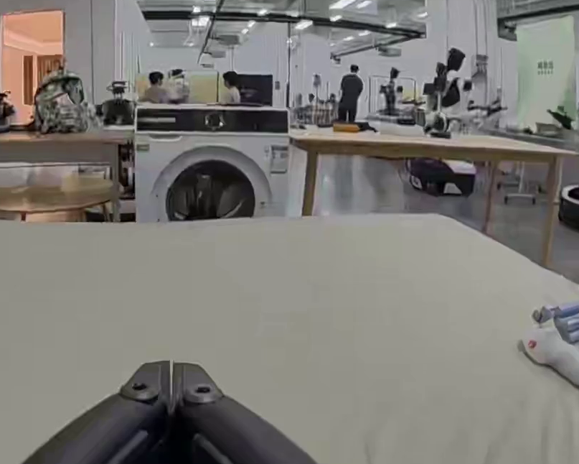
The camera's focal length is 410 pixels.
Quick check: how far is the spot at <458, 241> from the spot at <108, 268>, in centimetres? No need to be exact. Say it as you would aloud. Eighty-three centimetres.
How far off is the spot at <156, 228> from whoever took this picture, in centimetres? No need to be exact. Say it as you would aloud. Ninety-seven centimetres.
please estimate depth for the spot at <278, 226>
Give it in centimetres. No need to be exact. Say it as you would aloud. One hundred four centimetres.
From where this photo was taken, how far away is the spot at <108, 268>, in centimetres? No need to be exact. Say it as you would aloud. Seventy-one centimetres.
i need the depth for the spot at <434, 155>
Give it in centimetres. No need to be exact. Say it as you would aloud. One hundred seventy-five centimetres.
I'm wondering how far the spot at <278, 226> is from the spot at <434, 155>. Give it in centimetres. No need to be exact. Say it as you would aloud. One hundred three centimetres.
